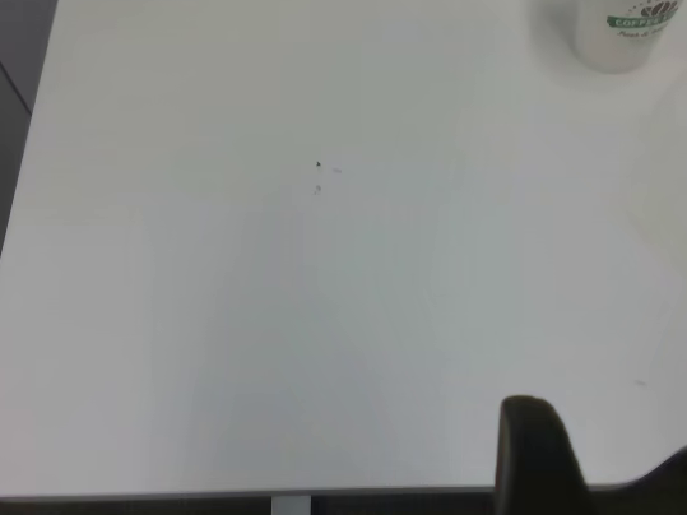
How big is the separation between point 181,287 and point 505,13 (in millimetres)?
334

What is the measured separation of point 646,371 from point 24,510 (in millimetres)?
1095

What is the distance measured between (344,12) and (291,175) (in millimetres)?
159

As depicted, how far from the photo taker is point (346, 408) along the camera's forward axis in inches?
19.01

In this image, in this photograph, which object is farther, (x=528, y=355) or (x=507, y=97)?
(x=507, y=97)

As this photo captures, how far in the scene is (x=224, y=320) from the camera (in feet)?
1.691

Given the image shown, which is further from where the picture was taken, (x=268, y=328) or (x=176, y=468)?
(x=268, y=328)

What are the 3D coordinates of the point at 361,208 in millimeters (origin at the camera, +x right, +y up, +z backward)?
(13, 35, -549)

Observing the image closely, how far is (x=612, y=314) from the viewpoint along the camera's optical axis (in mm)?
501

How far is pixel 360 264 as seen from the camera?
1.734ft

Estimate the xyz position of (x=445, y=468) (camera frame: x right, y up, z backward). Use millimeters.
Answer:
(61, -126, -462)

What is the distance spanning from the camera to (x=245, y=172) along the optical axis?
56.9 cm

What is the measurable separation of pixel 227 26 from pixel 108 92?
0.352 ft

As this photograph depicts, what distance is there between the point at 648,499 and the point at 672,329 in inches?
32.15

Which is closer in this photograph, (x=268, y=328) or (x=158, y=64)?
(x=268, y=328)

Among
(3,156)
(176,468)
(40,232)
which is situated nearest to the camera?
(176,468)

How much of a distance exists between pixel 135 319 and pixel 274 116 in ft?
0.602

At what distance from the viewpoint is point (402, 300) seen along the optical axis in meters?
0.515

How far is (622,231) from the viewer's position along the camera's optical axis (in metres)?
0.529

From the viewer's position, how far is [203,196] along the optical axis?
1.840ft

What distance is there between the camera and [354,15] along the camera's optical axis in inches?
24.89

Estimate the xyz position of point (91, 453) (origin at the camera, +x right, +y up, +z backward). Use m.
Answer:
(-0.153, -0.119, -0.480)

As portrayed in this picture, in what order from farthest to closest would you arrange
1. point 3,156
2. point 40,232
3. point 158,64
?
1. point 3,156
2. point 158,64
3. point 40,232
